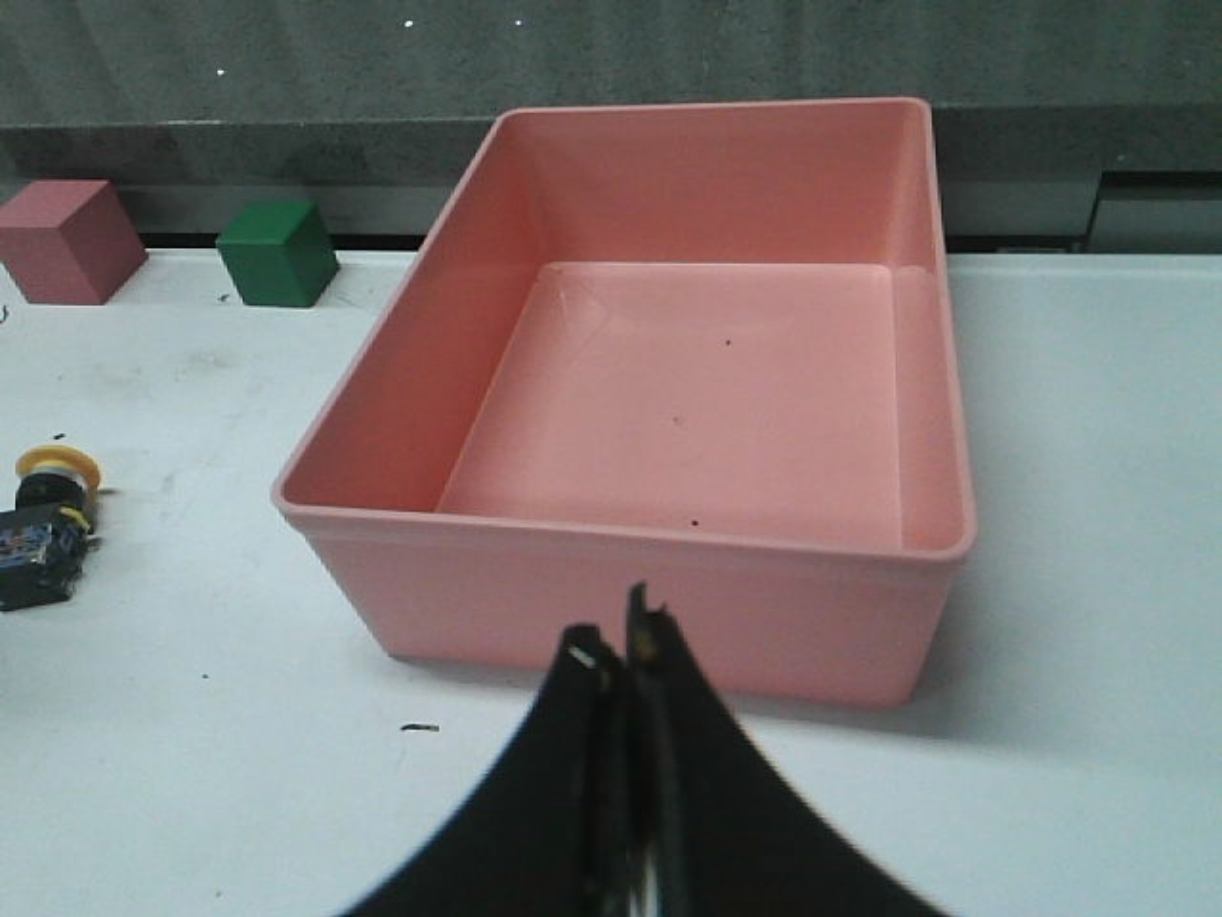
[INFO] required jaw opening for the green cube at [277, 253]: 6.6 cm
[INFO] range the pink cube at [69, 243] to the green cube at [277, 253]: 14.6 cm
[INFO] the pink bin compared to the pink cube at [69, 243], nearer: The pink bin
